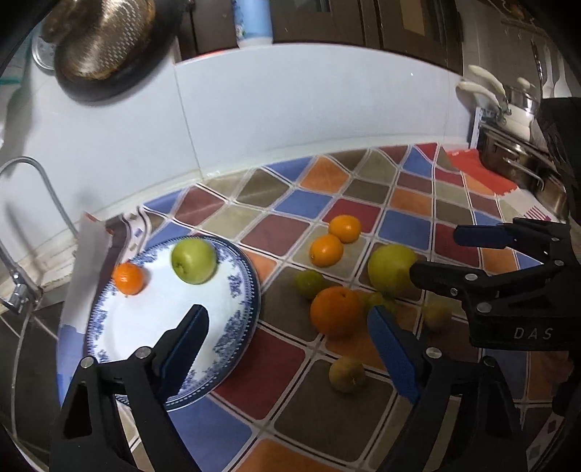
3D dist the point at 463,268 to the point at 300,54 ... 36.4 cm
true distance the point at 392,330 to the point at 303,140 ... 35.6 cm
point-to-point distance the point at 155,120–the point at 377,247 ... 36.4 cm
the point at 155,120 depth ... 25.9 cm
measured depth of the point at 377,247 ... 24.4 cm
